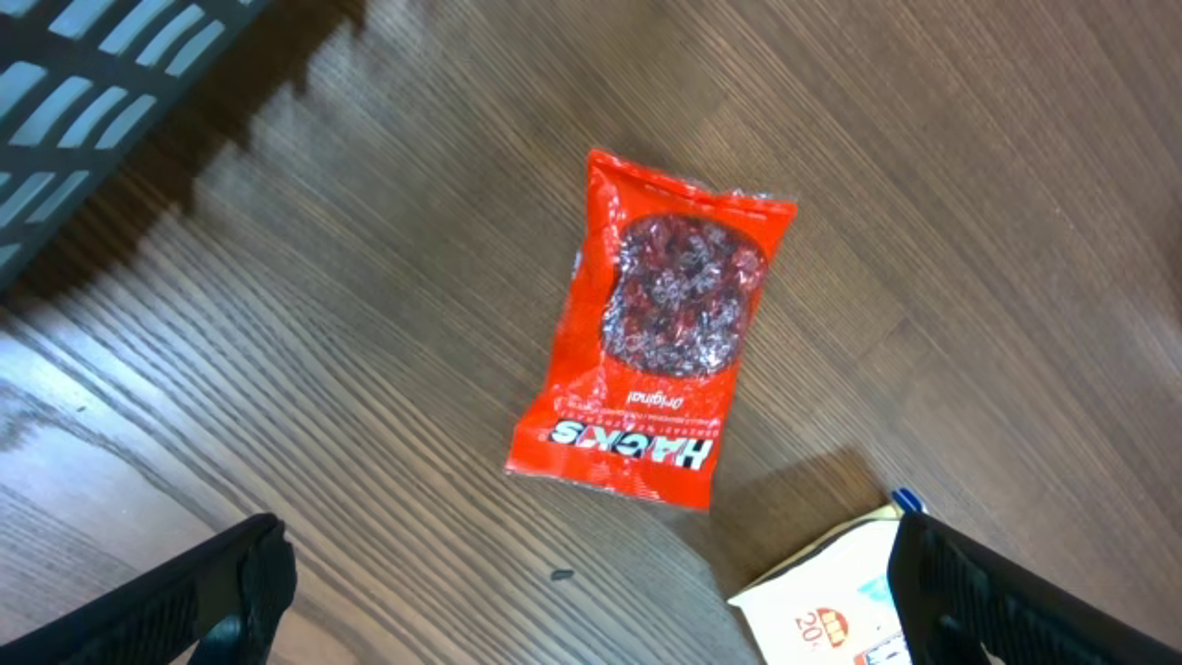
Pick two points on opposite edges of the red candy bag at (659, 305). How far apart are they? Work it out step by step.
Physical size ~ 15.8 cm
Opposite edges: (609, 490), (692, 185)
Size in the image = sqrt((692 - 609)**2 + (490 - 185)**2) = 316 px
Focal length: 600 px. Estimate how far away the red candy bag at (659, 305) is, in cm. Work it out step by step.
Distance = focal length * physical size / size in the image = 600 * 15.8 / 316 = 30.0 cm
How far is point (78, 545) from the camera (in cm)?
28.5
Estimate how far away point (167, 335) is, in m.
0.274
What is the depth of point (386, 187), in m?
0.280
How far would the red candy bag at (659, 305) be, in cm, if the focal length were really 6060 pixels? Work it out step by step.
Distance = focal length * physical size / size in the image = 6060 * 15.8 / 316 = 303.0 cm
